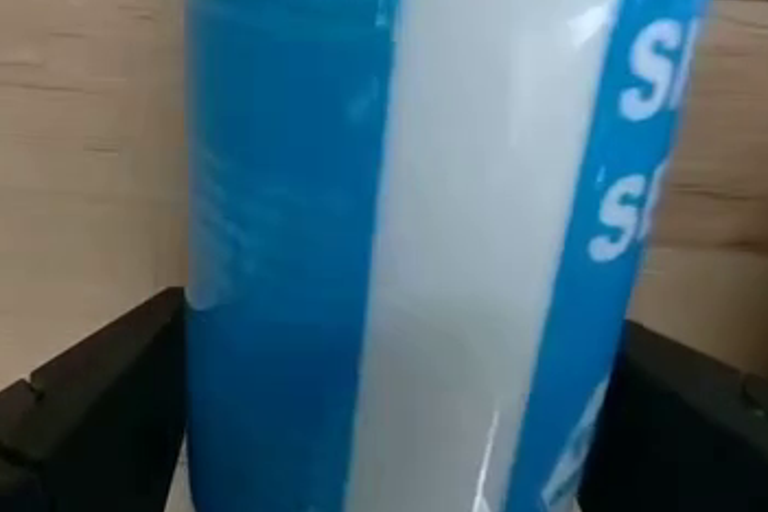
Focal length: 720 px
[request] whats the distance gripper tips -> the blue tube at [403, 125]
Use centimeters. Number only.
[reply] 5
